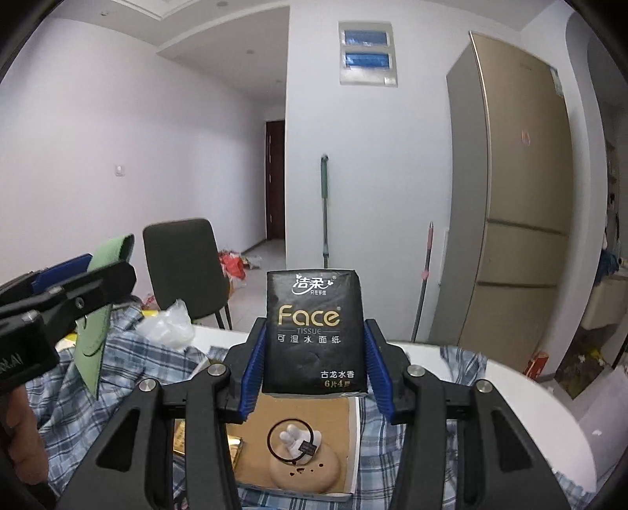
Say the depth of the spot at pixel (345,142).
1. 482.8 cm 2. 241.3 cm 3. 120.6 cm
3

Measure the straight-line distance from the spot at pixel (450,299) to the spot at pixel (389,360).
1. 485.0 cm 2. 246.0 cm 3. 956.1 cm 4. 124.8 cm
4

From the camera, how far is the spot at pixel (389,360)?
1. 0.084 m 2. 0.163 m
1

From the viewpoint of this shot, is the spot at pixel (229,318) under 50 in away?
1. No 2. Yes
1

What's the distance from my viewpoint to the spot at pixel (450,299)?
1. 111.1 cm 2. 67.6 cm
1

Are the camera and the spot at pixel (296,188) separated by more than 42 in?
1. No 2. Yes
2

